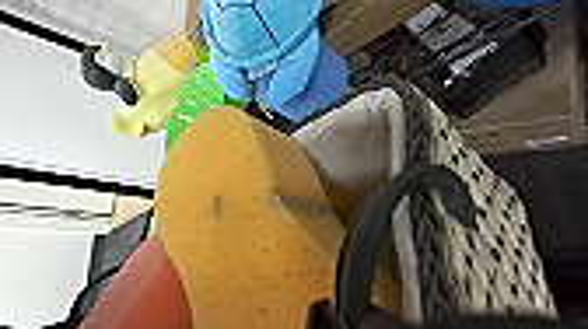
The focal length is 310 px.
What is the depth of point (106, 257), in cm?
276.1
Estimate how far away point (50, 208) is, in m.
2.558
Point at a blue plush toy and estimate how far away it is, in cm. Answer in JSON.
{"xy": [271, 50], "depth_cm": 34.5}
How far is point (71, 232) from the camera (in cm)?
270.3
